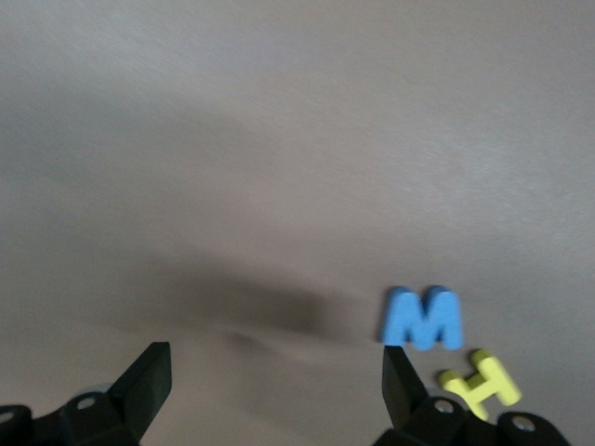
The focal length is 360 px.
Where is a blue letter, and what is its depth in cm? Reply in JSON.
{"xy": [407, 324], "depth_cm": 17.6}
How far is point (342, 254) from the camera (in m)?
0.18
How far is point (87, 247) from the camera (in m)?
0.17
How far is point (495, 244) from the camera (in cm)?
17.7
